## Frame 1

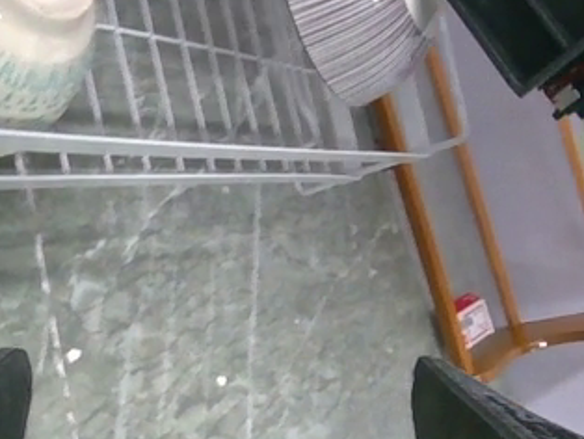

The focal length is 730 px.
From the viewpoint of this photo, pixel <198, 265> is 45 cm away.
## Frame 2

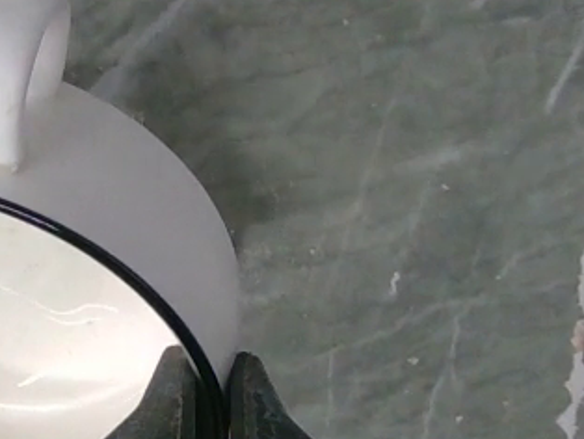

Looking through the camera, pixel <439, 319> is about 19 cm away.
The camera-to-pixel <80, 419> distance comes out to 17 cm.
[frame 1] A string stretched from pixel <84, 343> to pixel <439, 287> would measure 41 cm.
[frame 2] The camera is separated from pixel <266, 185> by 18 cm.
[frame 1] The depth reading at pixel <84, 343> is 36 cm.
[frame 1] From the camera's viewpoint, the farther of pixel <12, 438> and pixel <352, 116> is pixel <352, 116>.
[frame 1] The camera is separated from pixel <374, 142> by 71 cm.
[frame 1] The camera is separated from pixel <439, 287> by 69 cm.
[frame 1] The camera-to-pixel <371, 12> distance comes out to 32 cm.
